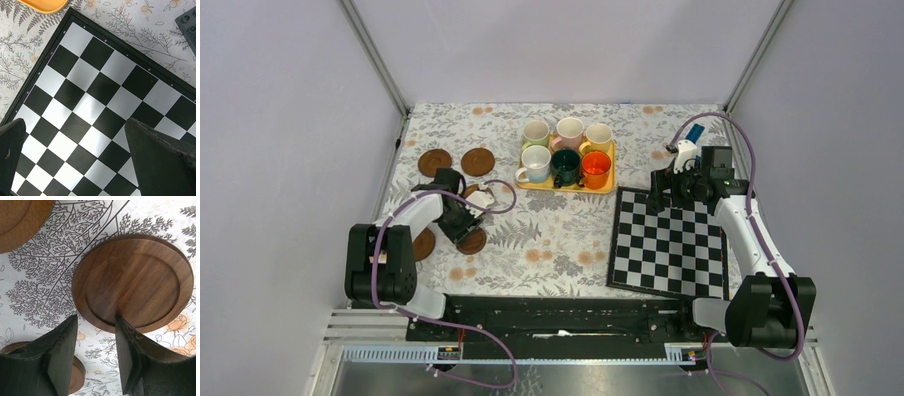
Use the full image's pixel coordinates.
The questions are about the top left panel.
[request] What advance is still needed to bring the fingertips level with the black-and-white chequered board at (x=97, y=94)?
[A] 45 millimetres
[B] 87 millimetres
[reply] [B]
[request] How much left-right adjustment before the fingers are lined up with the black-and-white chequered board at (x=97, y=94)?
[A] 31 millimetres left
[B] 31 millimetres right
[reply] [B]
